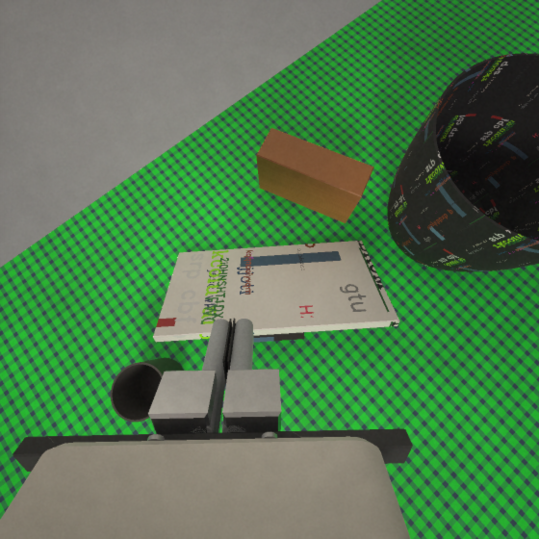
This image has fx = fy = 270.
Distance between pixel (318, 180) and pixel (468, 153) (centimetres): 14.3
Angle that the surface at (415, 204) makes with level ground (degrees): 86
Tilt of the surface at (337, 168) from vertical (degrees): 90
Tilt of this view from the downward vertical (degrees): 14
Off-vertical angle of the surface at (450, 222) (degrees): 2
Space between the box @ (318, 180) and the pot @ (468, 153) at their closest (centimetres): 1.8
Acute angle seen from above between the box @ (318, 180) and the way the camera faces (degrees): 60
